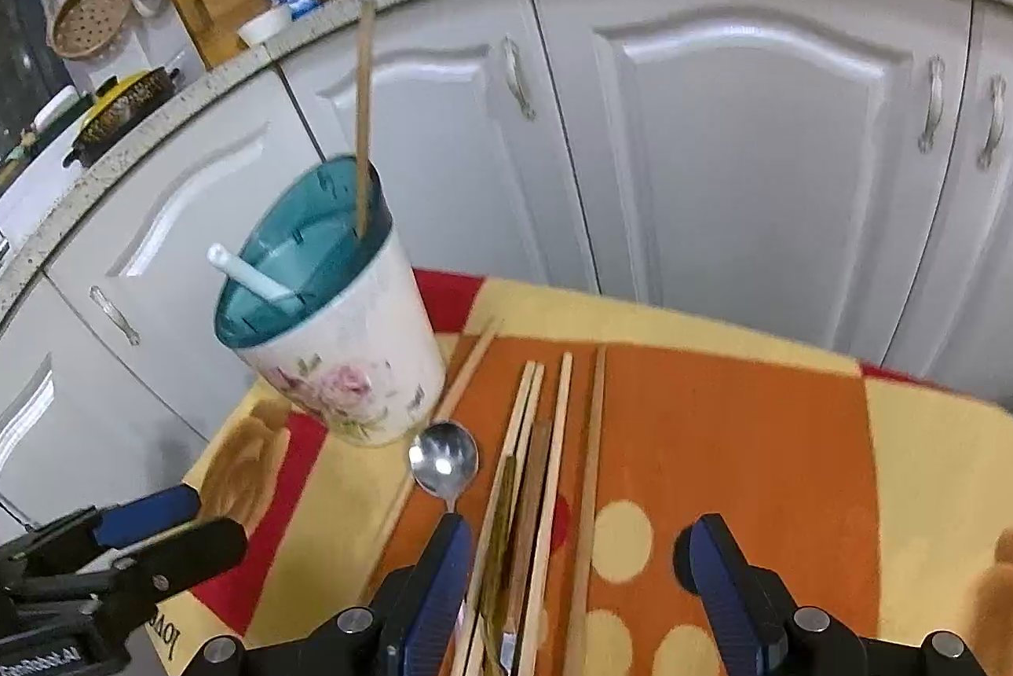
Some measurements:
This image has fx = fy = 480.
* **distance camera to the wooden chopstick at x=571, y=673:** 0.188 metres.
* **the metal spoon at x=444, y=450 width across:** 0.039 metres.
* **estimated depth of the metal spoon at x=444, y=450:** 0.251 metres.
